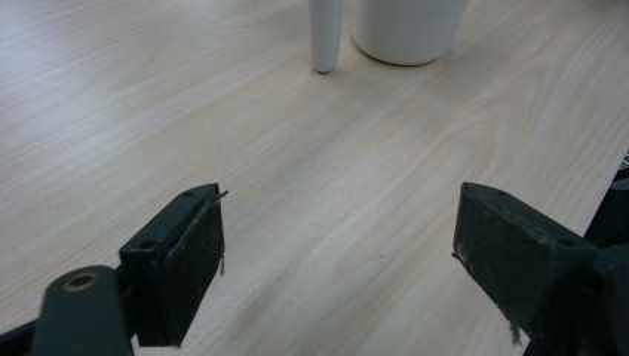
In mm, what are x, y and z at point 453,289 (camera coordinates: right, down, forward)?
(55, 44, 127)

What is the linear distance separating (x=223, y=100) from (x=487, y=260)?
164 mm

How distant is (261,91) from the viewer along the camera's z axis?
19.9 cm

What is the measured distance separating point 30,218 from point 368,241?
0.151m

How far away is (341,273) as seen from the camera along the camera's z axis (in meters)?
0.131

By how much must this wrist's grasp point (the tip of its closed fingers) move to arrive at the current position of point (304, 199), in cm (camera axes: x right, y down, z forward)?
(-1.4, 0.3, 3.9)

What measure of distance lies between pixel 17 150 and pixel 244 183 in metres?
0.122

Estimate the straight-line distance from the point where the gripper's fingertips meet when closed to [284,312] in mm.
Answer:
49

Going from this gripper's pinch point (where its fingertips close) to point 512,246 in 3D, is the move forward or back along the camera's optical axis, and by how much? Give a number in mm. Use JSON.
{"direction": "back", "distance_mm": 42}

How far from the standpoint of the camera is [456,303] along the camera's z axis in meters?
0.124

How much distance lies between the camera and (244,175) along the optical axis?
160 mm

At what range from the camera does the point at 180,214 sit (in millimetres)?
78

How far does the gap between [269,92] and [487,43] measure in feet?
0.544

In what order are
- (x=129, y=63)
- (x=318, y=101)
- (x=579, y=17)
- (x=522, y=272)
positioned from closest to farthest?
1. (x=522, y=272)
2. (x=318, y=101)
3. (x=129, y=63)
4. (x=579, y=17)

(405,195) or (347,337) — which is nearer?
(347,337)

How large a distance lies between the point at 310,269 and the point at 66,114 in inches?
6.59

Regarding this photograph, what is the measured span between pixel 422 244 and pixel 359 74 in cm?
12.0

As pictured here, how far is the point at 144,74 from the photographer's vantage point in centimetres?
20.7

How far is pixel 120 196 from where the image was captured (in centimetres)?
15.1

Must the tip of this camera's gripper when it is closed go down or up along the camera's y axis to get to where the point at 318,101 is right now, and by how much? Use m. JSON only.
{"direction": "up", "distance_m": 0.054}

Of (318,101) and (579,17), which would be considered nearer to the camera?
(318,101)

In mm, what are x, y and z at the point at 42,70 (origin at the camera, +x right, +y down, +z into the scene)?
(-177, -70, 208)

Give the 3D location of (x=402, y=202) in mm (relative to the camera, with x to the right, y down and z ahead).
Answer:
(41, 11, 152)

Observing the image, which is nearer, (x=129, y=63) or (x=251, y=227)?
(x=251, y=227)

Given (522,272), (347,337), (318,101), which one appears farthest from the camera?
(318,101)

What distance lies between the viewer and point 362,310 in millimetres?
122

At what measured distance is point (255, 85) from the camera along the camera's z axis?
0.202 meters
